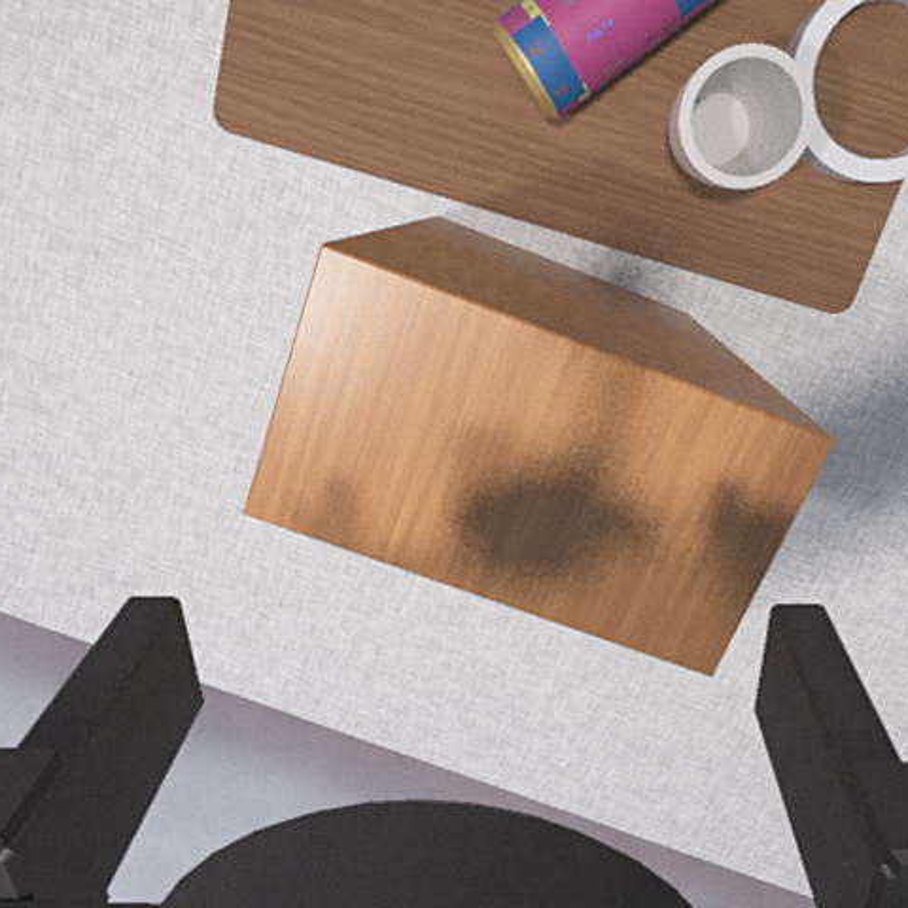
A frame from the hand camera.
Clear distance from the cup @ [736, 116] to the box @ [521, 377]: 6.3 cm
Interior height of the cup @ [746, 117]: 7.0 cm
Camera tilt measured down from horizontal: 71 deg
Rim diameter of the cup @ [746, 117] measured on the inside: 4.9 cm
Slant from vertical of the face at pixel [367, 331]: 90 deg
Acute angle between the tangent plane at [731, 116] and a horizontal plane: 0 deg
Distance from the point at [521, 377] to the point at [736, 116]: 27.5 cm
